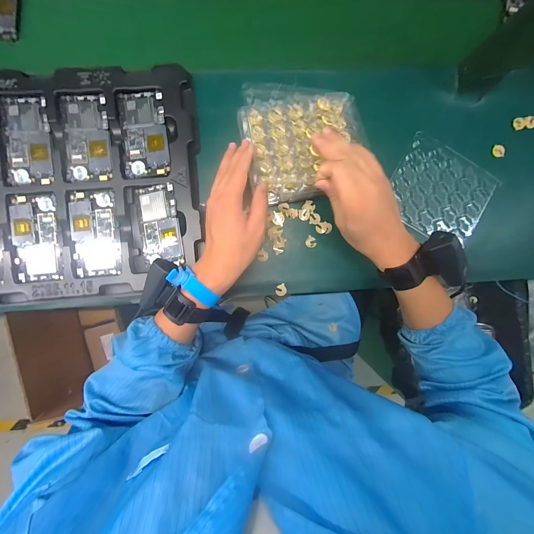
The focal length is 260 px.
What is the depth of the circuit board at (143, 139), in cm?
38.0
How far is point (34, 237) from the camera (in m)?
0.374
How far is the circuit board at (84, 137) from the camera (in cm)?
37.8
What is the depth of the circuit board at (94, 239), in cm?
38.2
